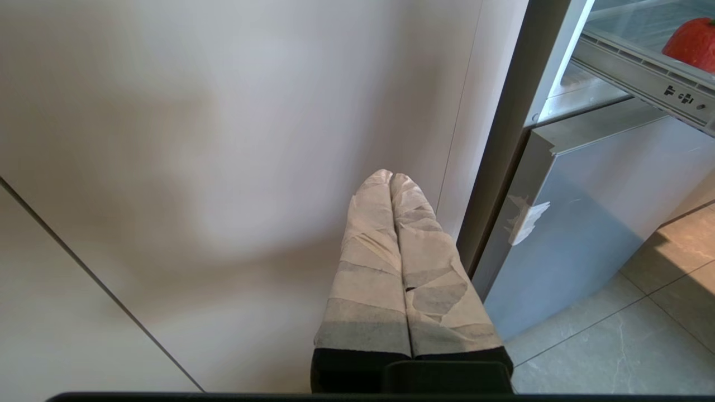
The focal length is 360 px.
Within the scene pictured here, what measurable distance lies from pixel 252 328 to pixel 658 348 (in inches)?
48.09

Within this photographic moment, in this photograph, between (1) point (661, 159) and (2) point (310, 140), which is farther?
(1) point (661, 159)

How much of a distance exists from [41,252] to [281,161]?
0.242m

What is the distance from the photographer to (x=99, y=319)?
1.442ft

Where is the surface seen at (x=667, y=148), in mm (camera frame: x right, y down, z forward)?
(550, -99, 634)

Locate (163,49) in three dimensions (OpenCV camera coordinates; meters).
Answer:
(-0.146, -0.119, 0.280)

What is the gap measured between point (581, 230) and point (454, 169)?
1.160 ft

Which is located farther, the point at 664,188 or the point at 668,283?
the point at 668,283

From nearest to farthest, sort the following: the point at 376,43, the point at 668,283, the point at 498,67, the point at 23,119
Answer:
the point at 23,119 < the point at 376,43 < the point at 498,67 < the point at 668,283

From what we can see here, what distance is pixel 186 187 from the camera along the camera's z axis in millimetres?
368

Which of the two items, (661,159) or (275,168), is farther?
(661,159)

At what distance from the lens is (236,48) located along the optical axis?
11.86 inches

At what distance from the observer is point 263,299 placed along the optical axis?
559 millimetres

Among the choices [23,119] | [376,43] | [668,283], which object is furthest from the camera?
[668,283]

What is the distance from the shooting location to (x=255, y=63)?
31.6cm

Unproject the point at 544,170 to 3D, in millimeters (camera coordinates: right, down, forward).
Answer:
(262, -48, 503)

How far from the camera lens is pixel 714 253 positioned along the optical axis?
4.333 ft

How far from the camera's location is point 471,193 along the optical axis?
612mm

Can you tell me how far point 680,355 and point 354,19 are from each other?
1382mm

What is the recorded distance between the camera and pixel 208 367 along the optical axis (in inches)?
24.70

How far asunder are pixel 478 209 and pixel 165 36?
1.814 feet

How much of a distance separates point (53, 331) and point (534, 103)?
658 millimetres

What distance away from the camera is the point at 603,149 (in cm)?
52.6
